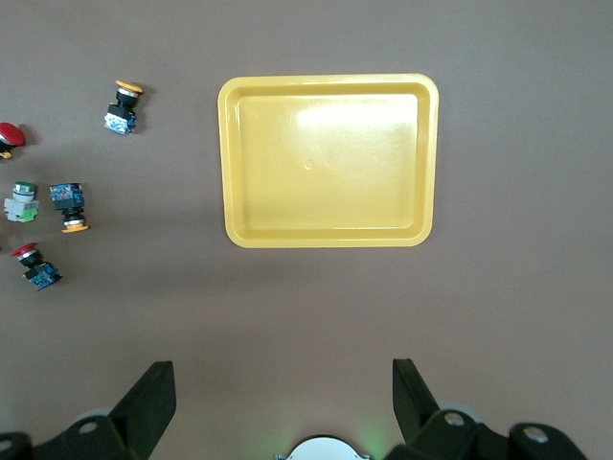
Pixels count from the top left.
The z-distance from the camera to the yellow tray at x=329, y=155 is 23.6 in.
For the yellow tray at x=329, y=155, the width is 13.0 in.
